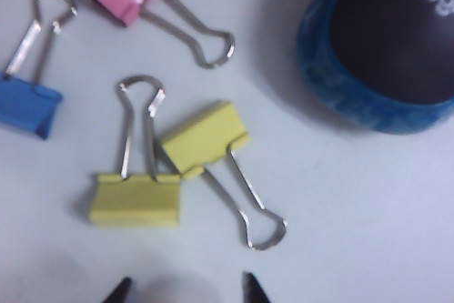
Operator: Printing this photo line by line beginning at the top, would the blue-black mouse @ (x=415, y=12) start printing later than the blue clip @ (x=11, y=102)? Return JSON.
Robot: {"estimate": "no"}
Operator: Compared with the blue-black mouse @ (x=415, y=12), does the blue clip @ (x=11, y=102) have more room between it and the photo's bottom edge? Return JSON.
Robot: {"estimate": "no"}
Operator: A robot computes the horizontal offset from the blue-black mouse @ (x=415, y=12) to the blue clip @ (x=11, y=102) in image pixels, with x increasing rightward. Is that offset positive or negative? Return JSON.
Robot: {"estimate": "negative"}
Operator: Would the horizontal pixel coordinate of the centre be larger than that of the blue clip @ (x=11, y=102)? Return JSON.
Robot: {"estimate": "yes"}
